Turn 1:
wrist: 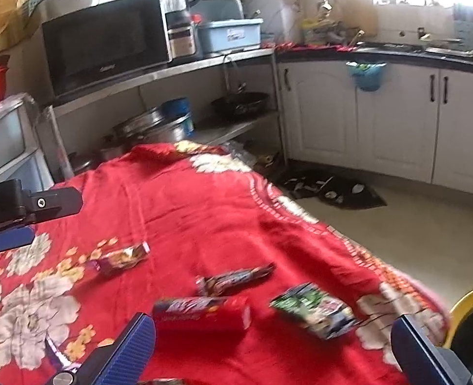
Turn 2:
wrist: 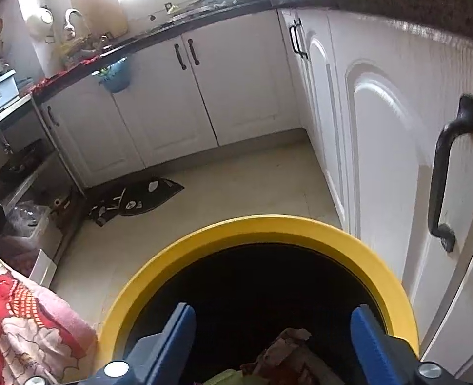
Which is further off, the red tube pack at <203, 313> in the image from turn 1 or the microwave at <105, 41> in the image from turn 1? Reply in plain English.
Of the red tube pack at <203, 313> in the image from turn 1 and the microwave at <105, 41> in the image from turn 1, the more remote from the camera is the microwave.

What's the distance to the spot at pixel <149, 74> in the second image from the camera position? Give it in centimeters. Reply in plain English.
The distance from the camera to the spot at pixel <149, 74> in the second image comes out to 125.3 centimetres.

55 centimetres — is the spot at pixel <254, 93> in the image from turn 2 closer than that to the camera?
no

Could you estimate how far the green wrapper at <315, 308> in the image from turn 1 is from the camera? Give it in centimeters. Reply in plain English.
The estimated depth of the green wrapper at <315, 308> in the image from turn 1 from the camera is 23.8 centimetres.

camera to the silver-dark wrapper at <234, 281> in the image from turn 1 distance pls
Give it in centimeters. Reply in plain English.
In camera coordinates, the silver-dark wrapper at <234, 281> in the image from turn 1 has a depth of 28.8 centimetres.

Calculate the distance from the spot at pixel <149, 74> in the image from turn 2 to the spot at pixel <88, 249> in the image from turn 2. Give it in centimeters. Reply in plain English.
The real-world distance between the spot at pixel <149, 74> in the image from turn 2 and the spot at pixel <88, 249> in the image from turn 2 is approximately 84.8 centimetres.

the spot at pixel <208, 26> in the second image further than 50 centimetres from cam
yes

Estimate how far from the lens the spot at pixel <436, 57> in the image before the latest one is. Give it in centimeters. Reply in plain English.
The spot at pixel <436, 57> in the image before the latest one sits 99.8 centimetres from the camera.

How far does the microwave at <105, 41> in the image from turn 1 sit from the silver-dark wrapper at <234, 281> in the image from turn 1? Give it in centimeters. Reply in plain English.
The actual distance between the silver-dark wrapper at <234, 281> in the image from turn 1 and the microwave at <105, 41> in the image from turn 1 is close to 85.7 centimetres.

